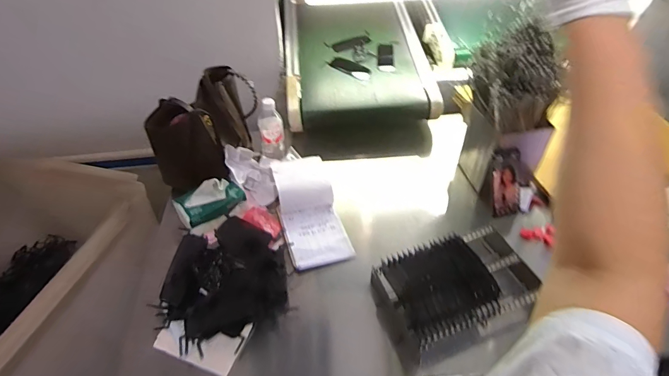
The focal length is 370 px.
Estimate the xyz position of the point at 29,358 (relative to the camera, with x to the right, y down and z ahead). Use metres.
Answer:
(-0.744, 0.416, 0.893)

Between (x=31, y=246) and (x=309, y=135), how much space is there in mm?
1270

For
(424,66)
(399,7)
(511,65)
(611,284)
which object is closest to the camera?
(611,284)

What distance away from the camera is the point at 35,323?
865 millimetres

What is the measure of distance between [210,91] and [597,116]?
0.911m

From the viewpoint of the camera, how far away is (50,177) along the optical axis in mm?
1478

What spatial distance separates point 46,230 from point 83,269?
771mm

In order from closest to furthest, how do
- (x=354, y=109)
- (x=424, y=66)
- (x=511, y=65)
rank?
(x=511, y=65), (x=354, y=109), (x=424, y=66)

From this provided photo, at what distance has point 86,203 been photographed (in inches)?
62.72

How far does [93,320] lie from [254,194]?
0.570 metres

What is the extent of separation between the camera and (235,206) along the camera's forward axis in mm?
945

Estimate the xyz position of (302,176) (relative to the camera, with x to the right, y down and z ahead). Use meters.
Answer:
(-0.087, -0.030, 0.994)

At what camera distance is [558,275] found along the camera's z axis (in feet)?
0.933

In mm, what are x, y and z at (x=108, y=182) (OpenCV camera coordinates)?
(-1005, -24, 1630)

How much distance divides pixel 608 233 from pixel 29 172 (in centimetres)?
181.0

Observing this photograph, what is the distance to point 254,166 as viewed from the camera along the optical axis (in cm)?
108.7

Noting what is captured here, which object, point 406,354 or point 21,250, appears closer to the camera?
point 406,354

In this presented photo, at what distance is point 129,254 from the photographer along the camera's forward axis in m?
1.105

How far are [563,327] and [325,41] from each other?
1.281 metres

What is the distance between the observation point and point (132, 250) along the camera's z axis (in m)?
1.109

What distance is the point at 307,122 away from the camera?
114.5cm

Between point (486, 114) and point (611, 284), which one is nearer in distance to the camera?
point (611, 284)

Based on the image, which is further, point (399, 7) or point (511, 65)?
point (399, 7)
